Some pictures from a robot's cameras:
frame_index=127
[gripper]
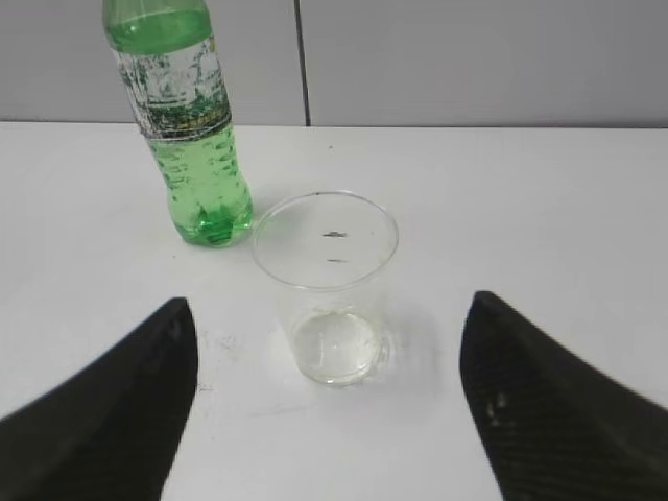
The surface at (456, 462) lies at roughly 256 millimetres from the camera.
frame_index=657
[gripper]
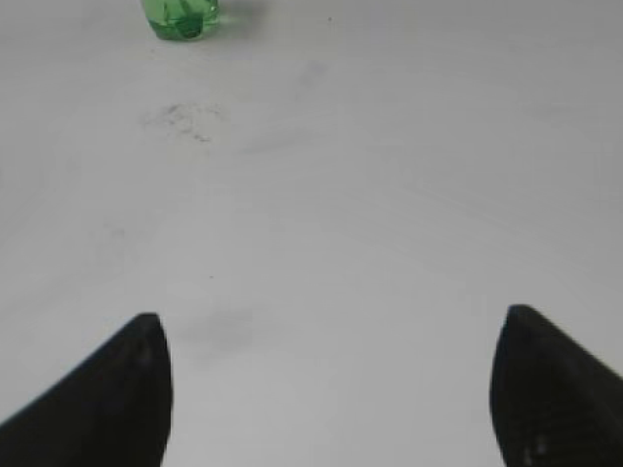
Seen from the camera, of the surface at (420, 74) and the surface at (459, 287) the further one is the surface at (420, 74).
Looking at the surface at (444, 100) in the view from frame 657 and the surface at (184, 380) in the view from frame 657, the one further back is the surface at (444, 100) in the view from frame 657.
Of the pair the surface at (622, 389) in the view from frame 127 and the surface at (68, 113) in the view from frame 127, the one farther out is the surface at (68, 113) in the view from frame 127.
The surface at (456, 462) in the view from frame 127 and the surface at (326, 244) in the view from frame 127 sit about 133 millimetres from each other.
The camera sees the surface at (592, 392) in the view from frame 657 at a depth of 88 millimetres.
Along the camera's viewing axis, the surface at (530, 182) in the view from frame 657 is 427 millimetres out.
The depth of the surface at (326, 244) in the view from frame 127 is 298 millimetres.
